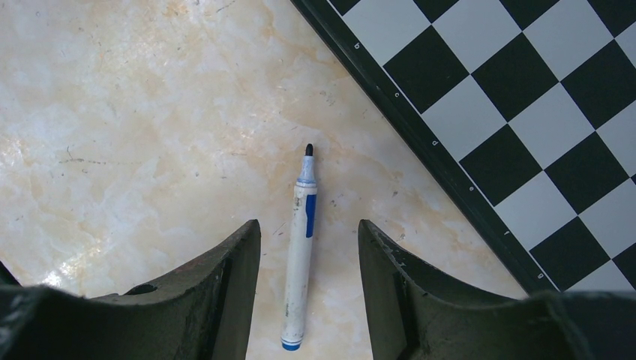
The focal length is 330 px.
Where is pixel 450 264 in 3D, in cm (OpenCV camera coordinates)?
(9.0, 5.6, 22.0)

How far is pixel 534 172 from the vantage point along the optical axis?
0.189 metres

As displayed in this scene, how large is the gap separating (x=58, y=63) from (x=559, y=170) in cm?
32.1

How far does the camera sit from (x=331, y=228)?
0.720ft

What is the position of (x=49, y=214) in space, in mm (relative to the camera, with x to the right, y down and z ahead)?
(-189, 22, 225)

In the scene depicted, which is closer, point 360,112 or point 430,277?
point 430,277

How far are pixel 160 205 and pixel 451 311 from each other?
21.4 centimetres

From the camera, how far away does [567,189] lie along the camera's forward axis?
0.190 meters

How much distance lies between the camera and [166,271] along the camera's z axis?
0.228m

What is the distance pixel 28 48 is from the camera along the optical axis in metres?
0.210

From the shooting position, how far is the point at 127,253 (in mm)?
227

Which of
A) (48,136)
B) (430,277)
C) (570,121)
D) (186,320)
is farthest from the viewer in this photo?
(48,136)

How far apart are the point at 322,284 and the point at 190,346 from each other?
0.168m

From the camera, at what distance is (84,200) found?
22.3cm

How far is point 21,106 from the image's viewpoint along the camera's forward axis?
0.215 meters

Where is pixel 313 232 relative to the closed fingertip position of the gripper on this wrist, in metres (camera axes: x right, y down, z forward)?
(0.001, 0.012, 0.063)

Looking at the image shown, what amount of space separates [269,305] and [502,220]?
16.3cm

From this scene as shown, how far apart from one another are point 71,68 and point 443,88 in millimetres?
236

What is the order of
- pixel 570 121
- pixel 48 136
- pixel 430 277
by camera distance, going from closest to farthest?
pixel 430 277
pixel 570 121
pixel 48 136

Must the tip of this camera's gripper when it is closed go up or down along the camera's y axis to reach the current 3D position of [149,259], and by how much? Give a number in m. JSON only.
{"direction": "down", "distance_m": 0.034}

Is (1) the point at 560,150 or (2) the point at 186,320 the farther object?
(1) the point at 560,150

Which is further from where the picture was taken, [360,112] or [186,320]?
[360,112]

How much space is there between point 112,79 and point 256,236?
16.1cm

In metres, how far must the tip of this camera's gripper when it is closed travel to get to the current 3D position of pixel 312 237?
0.064

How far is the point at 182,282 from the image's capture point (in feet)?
0.259

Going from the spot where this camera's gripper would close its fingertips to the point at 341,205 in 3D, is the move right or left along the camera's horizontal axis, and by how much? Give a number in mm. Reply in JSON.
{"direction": "right", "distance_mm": 20}

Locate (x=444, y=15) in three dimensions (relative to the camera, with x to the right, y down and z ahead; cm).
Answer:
(7.0, -9.3, 17.9)
